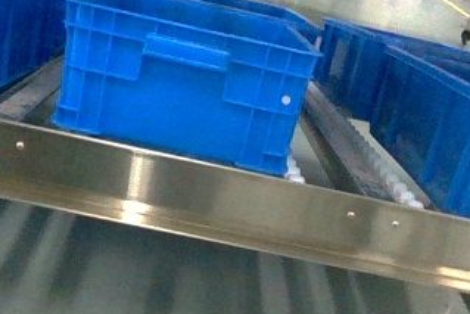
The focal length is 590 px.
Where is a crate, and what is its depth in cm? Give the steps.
Location: (168, 72)
Edges: (66, 50), (301, 102)
Span in the image = sqrt((301 - 66)**2 + (102 - 50)**2) = 241 px
Actual span ~ 29.1 cm
Depth = focal length * actual span / span in the image = 590 * 29.1 / 241 = 71.2 cm
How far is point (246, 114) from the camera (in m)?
0.73
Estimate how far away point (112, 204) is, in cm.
71.7
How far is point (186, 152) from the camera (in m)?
0.76
